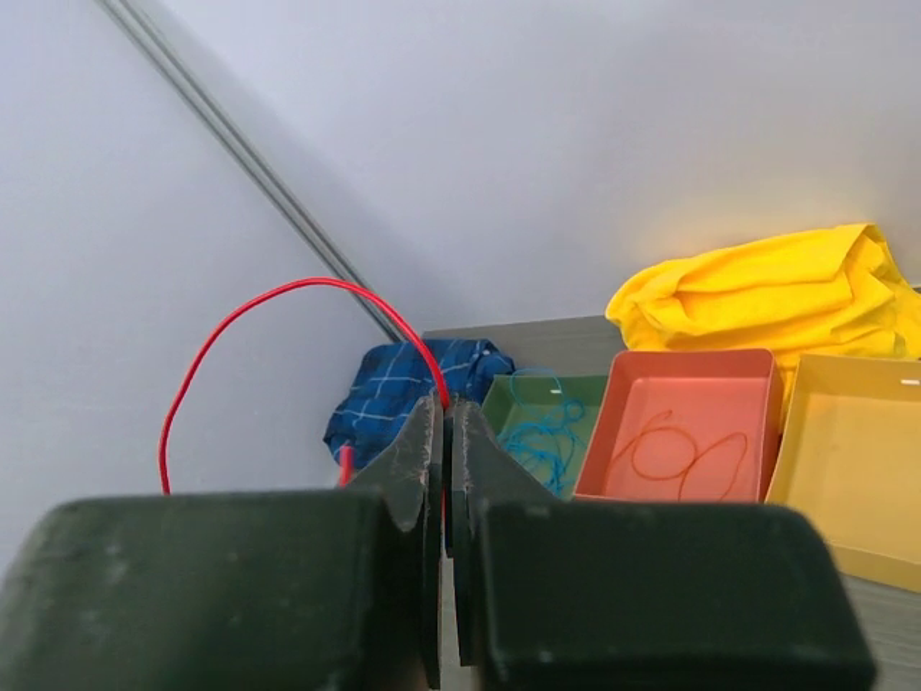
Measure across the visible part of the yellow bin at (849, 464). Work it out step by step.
Physical size: about 20.5 cm
Opposite edges: (844, 357), (844, 570)
Apparent size = 570 - 357 = 213 px
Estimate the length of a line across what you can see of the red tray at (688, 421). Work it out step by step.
Physical size: about 19.1 cm
Opposite edges: (596, 425), (779, 425)
Apparent size = 779 - 596 = 183 px
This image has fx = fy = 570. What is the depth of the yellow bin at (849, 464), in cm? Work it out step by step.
Depth = focal length * physical size / apparent size = 570 * 20.5 / 213 = 54.9 cm
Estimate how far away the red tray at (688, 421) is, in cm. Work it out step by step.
Depth = focal length * physical size / apparent size = 570 * 19.1 / 183 = 59.5 cm
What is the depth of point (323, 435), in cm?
101.1
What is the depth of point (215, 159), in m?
0.875
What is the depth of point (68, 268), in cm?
71.9
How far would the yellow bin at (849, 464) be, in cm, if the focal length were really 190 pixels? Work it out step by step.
Depth = focal length * physical size / apparent size = 190 * 20.5 / 213 = 18.3 cm
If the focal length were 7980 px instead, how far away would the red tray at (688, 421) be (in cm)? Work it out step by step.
Depth = focal length * physical size / apparent size = 7980 * 19.1 / 183 = 832.9 cm
